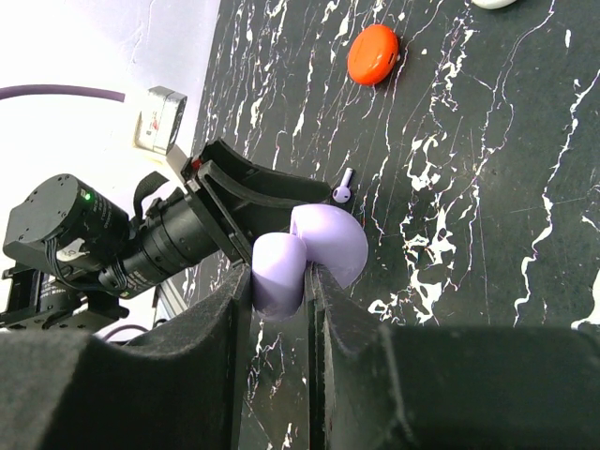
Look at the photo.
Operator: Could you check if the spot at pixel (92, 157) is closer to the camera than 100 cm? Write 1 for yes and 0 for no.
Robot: 1
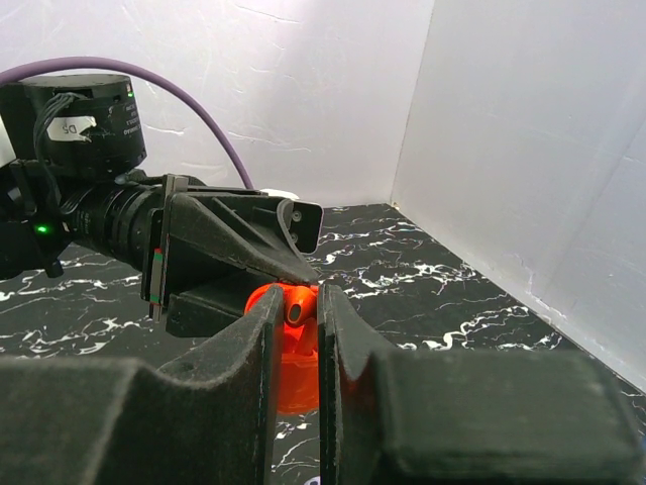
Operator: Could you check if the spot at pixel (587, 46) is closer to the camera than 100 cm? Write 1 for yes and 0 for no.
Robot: 1
